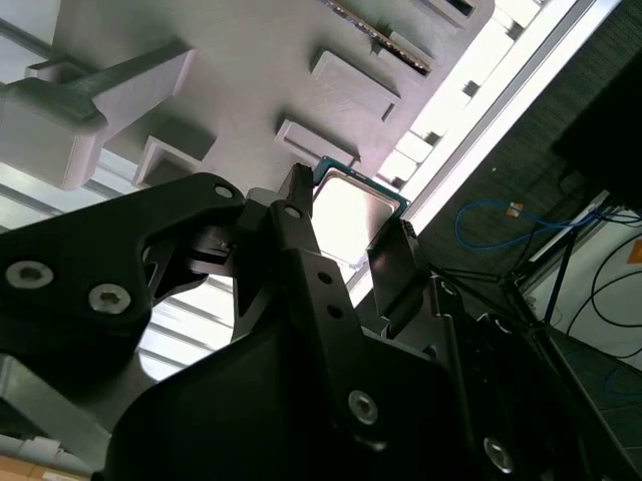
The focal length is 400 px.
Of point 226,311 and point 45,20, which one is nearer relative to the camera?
point 45,20

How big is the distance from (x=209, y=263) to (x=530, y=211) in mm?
1357

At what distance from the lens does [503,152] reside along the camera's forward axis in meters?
1.16

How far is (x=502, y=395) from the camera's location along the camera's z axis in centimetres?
8.3

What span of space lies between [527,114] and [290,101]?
106.0 cm

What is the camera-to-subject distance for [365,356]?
0.07 metres

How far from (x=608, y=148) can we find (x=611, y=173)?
8.3 cm

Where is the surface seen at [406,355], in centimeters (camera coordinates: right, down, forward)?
(1.9, 2.6, 8.8)

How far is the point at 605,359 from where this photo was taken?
1.68 m

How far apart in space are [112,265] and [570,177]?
138.8 cm

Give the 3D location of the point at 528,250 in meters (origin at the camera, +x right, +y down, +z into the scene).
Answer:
(0.704, 0.040, 1.336)

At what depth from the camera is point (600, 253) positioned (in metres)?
1.19

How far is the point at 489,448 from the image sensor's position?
0.222 ft

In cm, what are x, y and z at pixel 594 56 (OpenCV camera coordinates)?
(70.6, -46.9, 101.0)

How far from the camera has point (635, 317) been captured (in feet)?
4.41

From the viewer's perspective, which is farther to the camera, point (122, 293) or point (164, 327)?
point (164, 327)

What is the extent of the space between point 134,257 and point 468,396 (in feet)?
0.23

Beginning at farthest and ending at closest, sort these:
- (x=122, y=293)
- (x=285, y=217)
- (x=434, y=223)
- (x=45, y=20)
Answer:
(x=434, y=223), (x=45, y=20), (x=285, y=217), (x=122, y=293)

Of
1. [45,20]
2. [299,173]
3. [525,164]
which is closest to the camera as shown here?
[299,173]

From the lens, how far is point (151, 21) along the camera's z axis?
9.16 inches

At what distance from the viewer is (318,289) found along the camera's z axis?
0.277 feet

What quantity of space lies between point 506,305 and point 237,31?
49.83 inches
